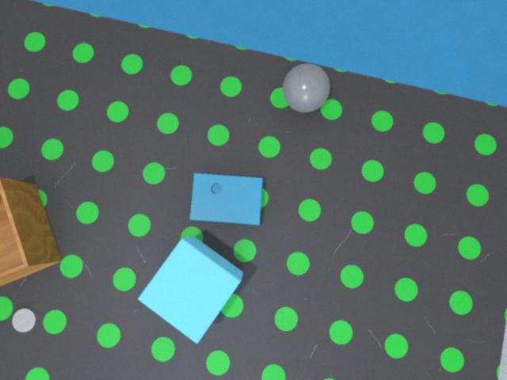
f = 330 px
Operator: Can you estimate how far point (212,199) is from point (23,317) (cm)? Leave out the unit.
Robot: 20.0
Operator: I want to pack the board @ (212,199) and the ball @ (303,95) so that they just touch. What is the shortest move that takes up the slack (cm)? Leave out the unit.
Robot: 7.0
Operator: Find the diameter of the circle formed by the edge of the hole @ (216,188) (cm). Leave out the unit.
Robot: 1.0
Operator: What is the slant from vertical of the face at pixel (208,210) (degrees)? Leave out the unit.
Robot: 90
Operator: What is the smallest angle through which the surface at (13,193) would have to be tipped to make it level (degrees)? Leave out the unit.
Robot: 90
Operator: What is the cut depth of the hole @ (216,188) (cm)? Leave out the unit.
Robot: 0.4
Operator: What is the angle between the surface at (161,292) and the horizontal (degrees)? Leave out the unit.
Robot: 0
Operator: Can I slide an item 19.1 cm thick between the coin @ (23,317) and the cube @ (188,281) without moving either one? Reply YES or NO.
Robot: NO
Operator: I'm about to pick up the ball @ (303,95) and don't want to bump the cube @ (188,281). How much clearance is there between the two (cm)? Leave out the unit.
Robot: 14.9
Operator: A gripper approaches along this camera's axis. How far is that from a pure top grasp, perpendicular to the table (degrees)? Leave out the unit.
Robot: 7
